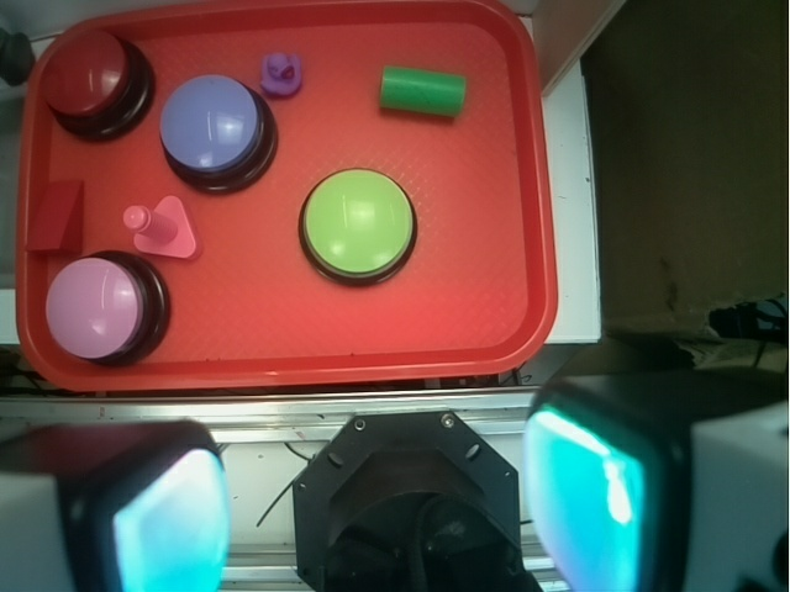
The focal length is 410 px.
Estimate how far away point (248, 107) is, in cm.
27.5
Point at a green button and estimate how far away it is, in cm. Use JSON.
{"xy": [356, 223], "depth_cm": 27.6}
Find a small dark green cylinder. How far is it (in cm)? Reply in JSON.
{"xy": [421, 91], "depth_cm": 28.8}
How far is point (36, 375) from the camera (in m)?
0.305
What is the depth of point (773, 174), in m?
0.196
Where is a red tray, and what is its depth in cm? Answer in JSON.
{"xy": [370, 345], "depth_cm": 29.7}
